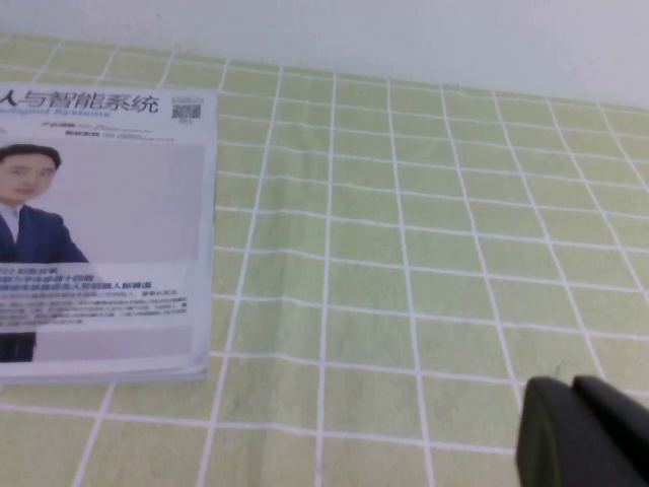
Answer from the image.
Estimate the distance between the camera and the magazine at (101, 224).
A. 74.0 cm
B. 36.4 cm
B.
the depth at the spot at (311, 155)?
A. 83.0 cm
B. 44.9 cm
B.
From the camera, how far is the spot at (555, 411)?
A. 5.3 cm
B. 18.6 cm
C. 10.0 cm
C.
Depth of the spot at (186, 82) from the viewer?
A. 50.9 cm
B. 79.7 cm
A.
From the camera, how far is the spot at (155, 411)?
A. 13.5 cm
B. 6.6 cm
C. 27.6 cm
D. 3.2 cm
C.
